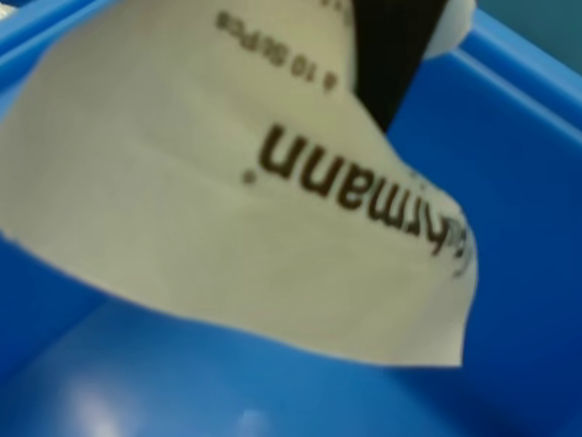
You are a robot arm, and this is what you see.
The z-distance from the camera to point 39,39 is 18.6 cm.
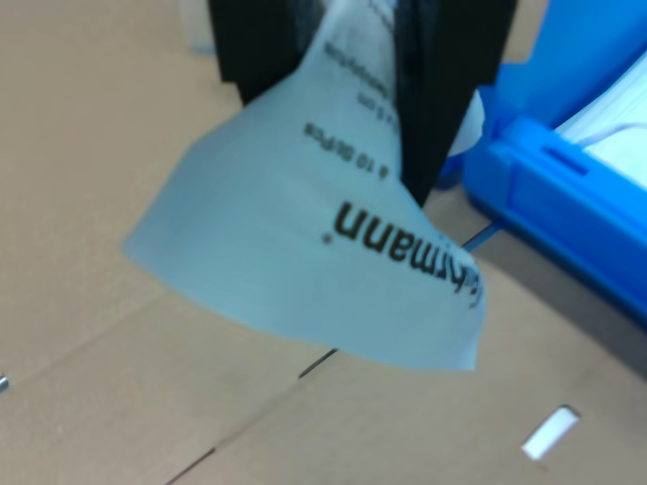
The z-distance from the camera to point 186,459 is 24.3 cm.
